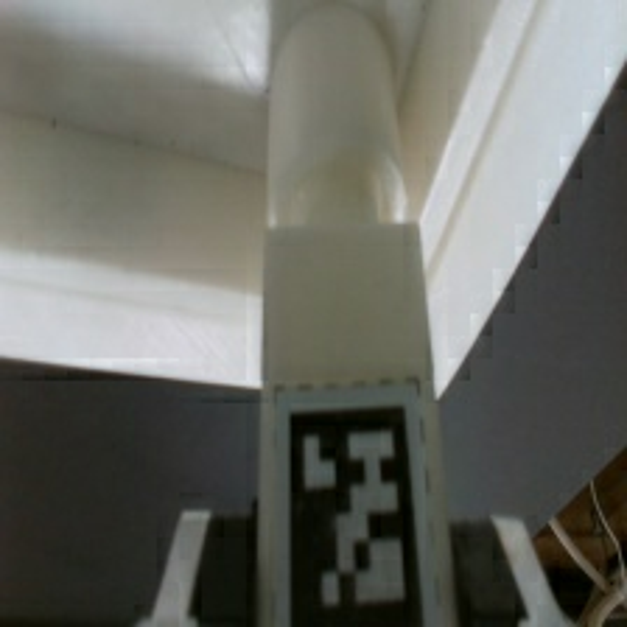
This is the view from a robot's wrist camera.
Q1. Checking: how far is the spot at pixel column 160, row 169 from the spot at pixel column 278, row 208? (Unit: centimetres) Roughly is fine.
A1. Looks like 4 cm.

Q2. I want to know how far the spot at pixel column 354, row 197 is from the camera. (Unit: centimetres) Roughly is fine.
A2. 8 cm from the camera.

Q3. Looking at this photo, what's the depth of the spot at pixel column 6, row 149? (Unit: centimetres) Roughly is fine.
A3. Somewhere near 11 cm.

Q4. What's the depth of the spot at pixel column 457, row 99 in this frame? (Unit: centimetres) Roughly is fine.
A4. The camera is 9 cm from the spot at pixel column 457, row 99.

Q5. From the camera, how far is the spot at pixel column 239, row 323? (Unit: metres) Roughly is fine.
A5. That's 0.12 m.

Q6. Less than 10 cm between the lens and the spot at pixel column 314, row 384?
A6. Yes.

